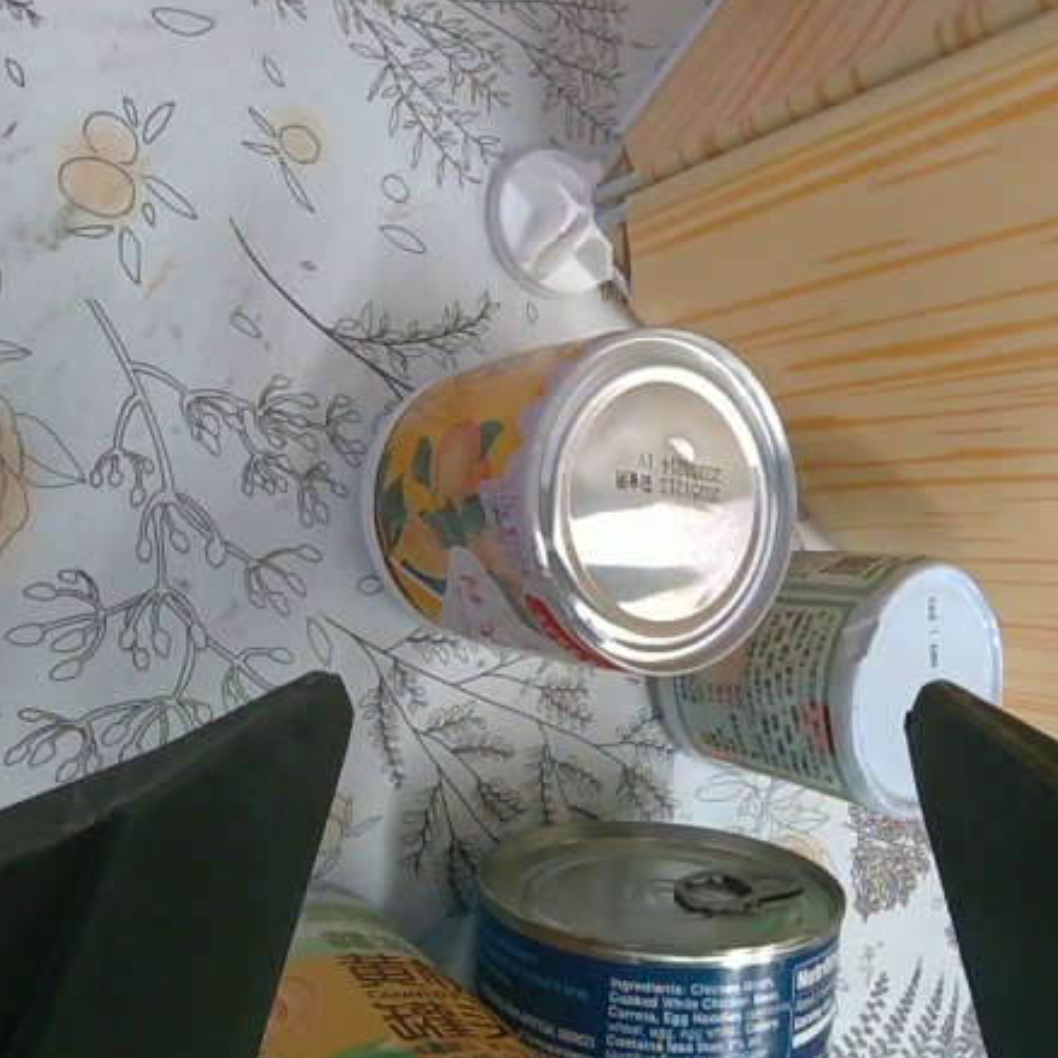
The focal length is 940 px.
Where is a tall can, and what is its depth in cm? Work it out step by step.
Location: (810, 701)
Endpoints: (797, 784), (868, 554)
Size in pixels = √((868 - 797)² + (784 - 554)²) = 241 px
Actual size ≈ 6.1 cm
Depth = focal length × actual size / size in pixels = 940 × 6.1 / 241 = 23.8 cm
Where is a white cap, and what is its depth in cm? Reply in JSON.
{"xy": [933, 612], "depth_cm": 23.3}
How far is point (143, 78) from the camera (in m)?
0.181
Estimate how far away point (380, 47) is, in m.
0.209
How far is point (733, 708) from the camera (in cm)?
24.5
